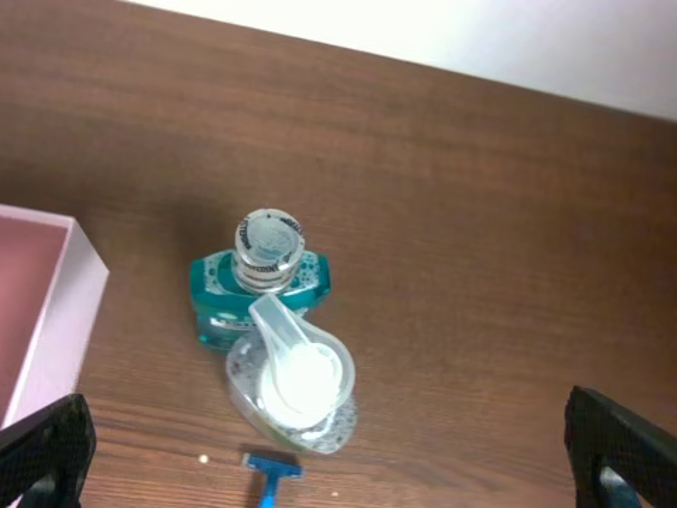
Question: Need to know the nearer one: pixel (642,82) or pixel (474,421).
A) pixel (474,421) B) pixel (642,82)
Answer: A)

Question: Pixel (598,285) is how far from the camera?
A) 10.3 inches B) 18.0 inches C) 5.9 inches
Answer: B)

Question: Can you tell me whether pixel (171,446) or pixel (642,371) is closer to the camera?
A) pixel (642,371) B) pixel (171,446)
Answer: B)

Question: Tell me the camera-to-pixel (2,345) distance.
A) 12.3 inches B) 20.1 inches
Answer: A)

